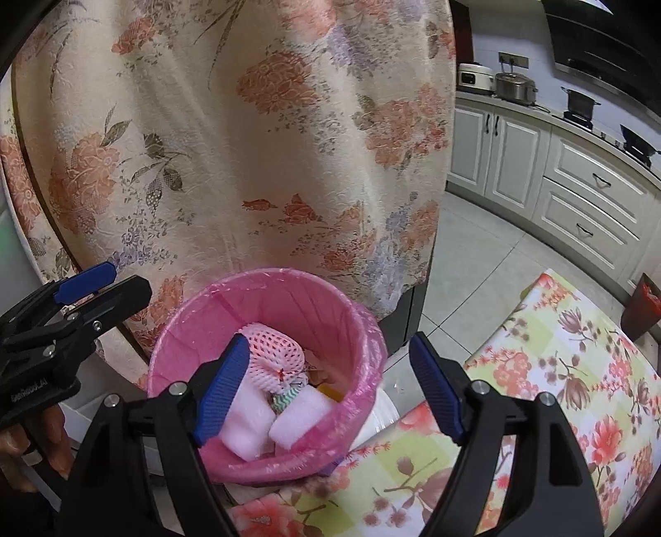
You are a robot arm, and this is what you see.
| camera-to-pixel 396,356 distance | 35.0 in |
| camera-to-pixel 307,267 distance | 14.4 in |
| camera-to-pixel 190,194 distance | 9.6 in |
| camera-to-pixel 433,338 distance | 36.4 in |
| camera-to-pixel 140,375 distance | 9.2 in |
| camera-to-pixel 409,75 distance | 11.1 in |
